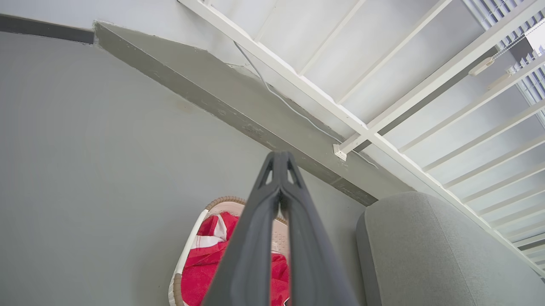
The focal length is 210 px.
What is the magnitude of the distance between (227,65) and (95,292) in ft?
2.628

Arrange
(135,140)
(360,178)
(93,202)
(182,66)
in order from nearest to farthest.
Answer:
(93,202), (135,140), (182,66), (360,178)

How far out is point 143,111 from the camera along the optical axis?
581 millimetres

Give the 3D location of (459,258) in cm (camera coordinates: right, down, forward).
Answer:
(44.7, 26.8, 46.5)

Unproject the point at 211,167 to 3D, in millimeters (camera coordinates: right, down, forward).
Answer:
(-173, 63, 603)

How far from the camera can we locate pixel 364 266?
0.643m

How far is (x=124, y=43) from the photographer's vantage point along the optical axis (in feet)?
1.997

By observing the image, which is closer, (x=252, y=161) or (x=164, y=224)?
(x=164, y=224)

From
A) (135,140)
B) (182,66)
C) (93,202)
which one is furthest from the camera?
(182,66)

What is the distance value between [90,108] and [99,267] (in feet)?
1.226

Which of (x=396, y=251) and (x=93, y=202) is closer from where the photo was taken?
(x=93, y=202)

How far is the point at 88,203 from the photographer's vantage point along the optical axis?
388 mm

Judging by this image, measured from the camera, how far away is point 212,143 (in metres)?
0.660

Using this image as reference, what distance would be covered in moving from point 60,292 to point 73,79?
1.616 ft

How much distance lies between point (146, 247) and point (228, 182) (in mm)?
256

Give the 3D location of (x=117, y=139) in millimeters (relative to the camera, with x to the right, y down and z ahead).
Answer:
(-371, -17, 493)

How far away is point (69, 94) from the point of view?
486 mm

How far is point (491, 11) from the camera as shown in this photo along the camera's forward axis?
0.619 meters

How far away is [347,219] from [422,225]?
304mm

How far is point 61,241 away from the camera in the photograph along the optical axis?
0.332 meters

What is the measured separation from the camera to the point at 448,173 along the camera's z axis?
99.0 cm

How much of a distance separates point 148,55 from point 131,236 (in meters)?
0.521

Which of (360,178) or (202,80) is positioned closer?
(202,80)
